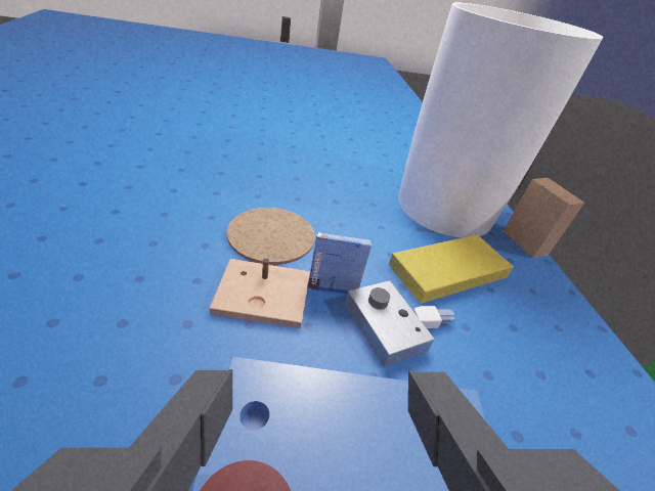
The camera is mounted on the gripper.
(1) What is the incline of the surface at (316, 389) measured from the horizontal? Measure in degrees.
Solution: around 0°
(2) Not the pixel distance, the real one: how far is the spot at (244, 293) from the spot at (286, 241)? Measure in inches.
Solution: around 3 inches
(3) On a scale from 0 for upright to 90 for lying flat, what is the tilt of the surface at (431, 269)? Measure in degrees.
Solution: around 90°
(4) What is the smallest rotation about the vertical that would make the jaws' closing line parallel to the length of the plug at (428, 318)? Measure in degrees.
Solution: around 9°
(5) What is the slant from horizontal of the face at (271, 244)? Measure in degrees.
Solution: around 0°
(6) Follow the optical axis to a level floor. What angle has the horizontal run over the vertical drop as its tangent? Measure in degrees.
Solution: around 51°
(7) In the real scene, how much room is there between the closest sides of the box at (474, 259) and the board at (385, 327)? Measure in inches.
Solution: around 1 inch
